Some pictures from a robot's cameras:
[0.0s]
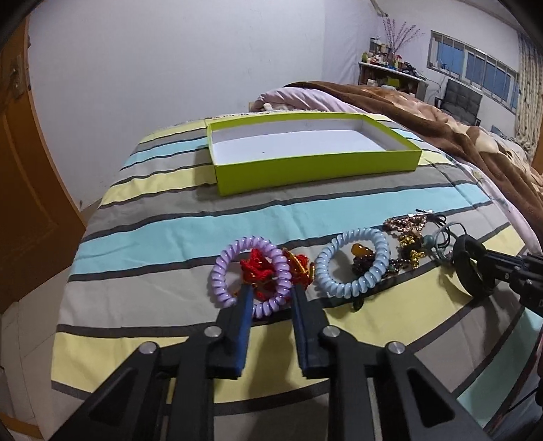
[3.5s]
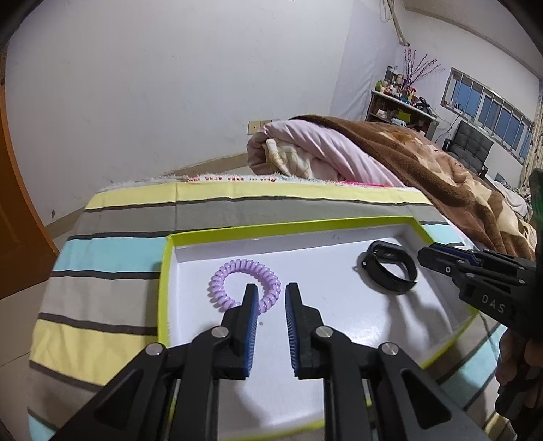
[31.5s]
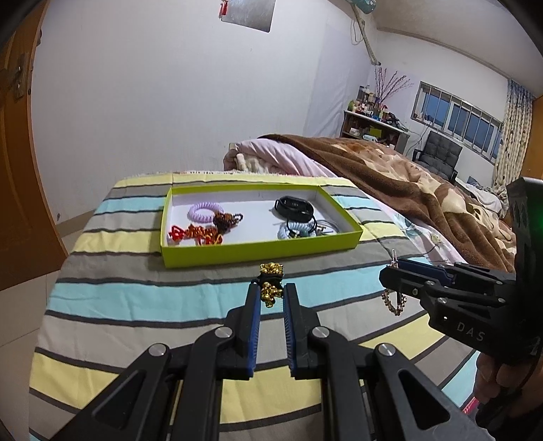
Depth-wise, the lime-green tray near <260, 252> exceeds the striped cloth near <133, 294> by 71 millimeters.
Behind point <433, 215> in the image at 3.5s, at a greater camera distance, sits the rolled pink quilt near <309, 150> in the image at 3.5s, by 226 millimeters.
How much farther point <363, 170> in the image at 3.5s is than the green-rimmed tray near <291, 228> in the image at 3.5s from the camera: 273 millimeters.
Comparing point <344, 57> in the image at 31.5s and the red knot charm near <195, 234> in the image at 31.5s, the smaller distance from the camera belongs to the red knot charm near <195, 234> in the image at 31.5s.
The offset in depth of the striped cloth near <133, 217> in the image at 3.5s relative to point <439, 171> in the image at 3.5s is -396 millimeters.
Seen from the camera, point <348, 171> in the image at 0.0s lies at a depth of 231 millimeters.
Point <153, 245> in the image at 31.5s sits 259 millimeters from the camera.
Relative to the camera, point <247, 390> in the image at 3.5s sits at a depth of 108 millimeters.
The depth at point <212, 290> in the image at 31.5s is 221 millimeters.
